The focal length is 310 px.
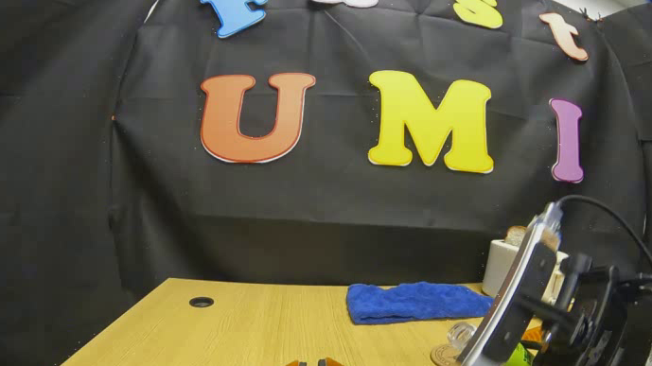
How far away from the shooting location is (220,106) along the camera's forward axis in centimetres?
74.4

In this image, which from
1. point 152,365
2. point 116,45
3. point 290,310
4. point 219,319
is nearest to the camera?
point 152,365

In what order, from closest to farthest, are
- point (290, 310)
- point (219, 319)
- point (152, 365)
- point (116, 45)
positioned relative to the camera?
point (152, 365)
point (219, 319)
point (290, 310)
point (116, 45)

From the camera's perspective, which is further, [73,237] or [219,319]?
[73,237]

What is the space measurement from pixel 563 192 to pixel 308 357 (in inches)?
32.84

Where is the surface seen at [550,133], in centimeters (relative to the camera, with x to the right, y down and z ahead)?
(64.9, -20.3, 70.1)

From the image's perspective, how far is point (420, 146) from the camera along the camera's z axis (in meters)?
0.715

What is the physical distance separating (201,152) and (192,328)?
48.5 centimetres

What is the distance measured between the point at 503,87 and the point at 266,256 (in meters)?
0.840

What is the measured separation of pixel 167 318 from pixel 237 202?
350 mm

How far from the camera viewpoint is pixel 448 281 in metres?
0.687

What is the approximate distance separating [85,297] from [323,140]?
0.765 m

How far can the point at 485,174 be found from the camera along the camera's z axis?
0.701 metres

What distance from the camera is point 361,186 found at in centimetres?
70.6

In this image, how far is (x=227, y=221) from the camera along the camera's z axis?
2.291ft

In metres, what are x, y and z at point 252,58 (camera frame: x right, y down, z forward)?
(-0.195, -0.408, 0.771)

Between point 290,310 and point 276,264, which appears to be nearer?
point 290,310

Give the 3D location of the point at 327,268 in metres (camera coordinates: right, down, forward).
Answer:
(0.006, 0.228, 0.690)

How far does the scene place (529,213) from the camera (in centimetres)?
68.6

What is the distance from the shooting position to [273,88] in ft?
2.479

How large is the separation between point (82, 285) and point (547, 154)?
1314mm

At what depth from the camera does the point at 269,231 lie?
69.6 cm
